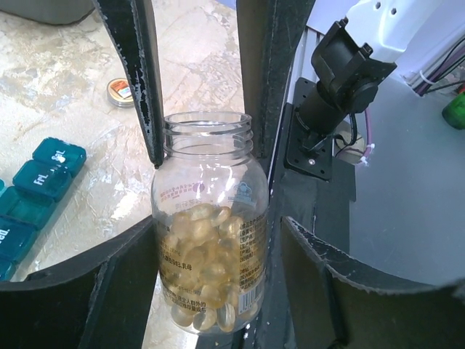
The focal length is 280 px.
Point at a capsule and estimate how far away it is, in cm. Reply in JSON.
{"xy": [227, 313], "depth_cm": 12.8}
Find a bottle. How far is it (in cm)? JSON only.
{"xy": [211, 185], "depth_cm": 10.8}
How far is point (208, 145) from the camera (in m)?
0.105
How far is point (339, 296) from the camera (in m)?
0.066
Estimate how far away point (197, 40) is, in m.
0.469
